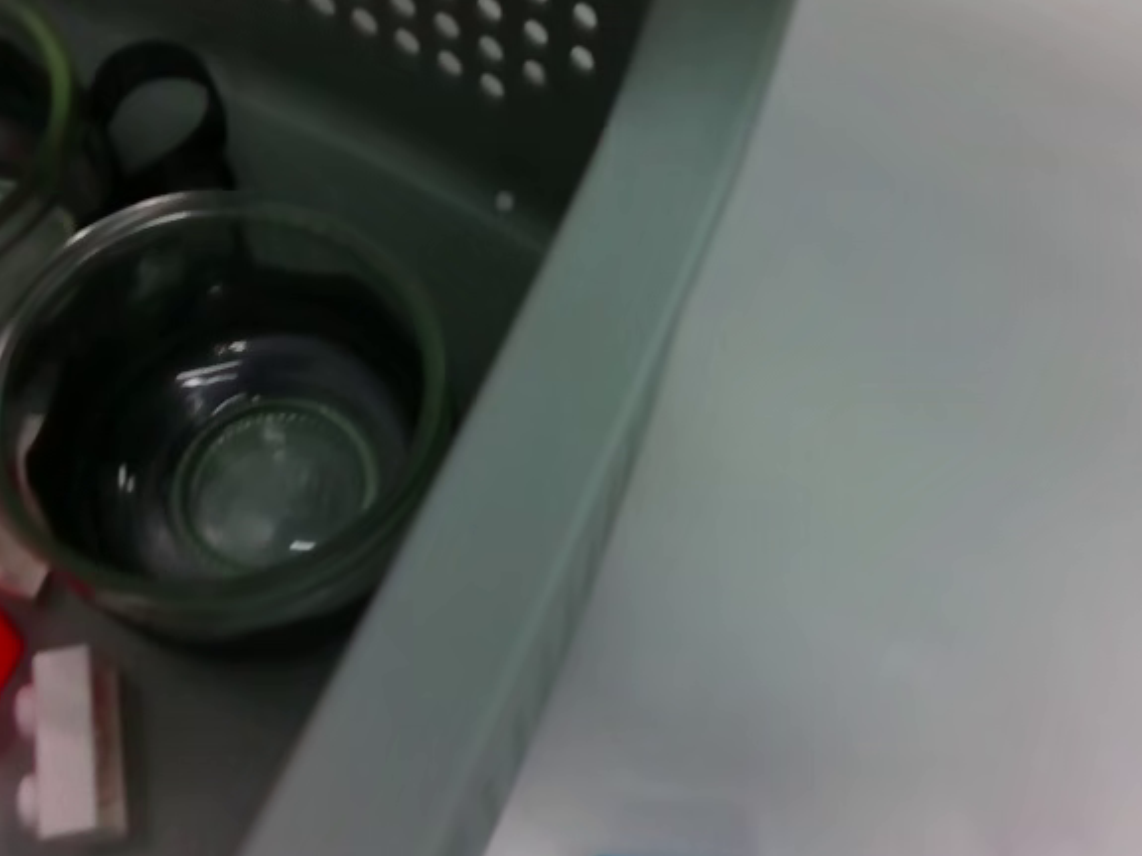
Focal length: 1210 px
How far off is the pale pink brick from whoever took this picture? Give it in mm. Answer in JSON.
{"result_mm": 205}
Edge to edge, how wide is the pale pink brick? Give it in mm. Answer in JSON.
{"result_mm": 15}
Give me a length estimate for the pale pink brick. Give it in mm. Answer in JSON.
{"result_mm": 32}
